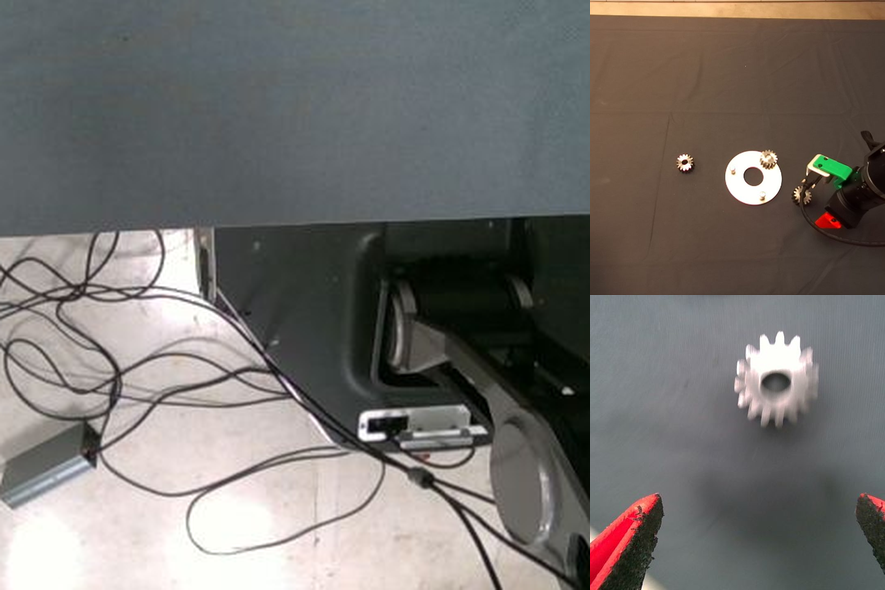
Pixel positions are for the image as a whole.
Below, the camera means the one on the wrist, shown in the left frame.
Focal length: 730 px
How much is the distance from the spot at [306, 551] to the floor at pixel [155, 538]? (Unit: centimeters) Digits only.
36.5
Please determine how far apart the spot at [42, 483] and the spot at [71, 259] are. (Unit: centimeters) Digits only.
45.8
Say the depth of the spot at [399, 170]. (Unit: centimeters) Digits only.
25.4
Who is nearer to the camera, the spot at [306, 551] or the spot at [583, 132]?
spot at [583, 132]
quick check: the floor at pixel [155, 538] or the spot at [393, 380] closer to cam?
spot at [393, 380]
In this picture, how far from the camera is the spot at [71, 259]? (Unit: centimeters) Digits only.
119.9
